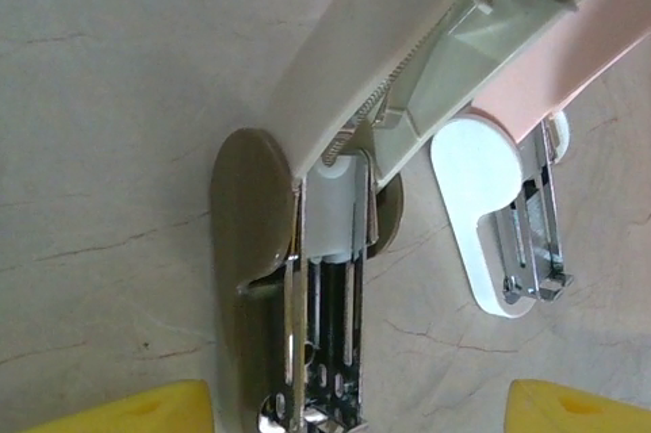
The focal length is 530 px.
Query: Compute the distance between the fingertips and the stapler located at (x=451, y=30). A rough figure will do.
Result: 6 cm
